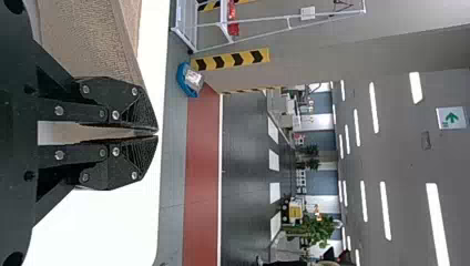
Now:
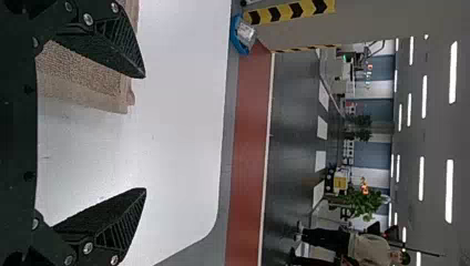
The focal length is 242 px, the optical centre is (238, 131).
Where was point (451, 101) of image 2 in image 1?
[376, 131]
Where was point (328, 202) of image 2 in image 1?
[286, 233]
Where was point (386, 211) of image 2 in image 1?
[340, 235]
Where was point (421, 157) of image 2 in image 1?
[361, 181]
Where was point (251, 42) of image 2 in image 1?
[198, 86]
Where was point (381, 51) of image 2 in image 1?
[320, 88]
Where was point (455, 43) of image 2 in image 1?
[371, 83]
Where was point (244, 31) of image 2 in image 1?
[191, 77]
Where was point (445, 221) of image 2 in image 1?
[386, 239]
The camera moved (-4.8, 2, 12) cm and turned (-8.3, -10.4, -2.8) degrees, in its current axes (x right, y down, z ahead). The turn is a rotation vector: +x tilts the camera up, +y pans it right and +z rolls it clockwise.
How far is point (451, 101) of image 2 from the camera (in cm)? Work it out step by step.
In image 1: (376, 131)
Lens distortion: small
Without the rotation = (376, 131) rotated by (8.3, 10.4, 2.8) degrees = (444, 102)
Parallax in x = 444 - 451 = -7 px, too small to triangulate
Depth by eye ≈ 474.2 cm
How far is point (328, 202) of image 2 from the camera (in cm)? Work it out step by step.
In image 1: (286, 233)
Lens distortion: small
Without the rotation = (286, 233) rotated by (8.3, 10.4, 2.8) degrees = (326, 201)
Parallax in x = 326 - 328 = -2 px, too small to triangulate
Depth by eye ≈ 761.3 cm
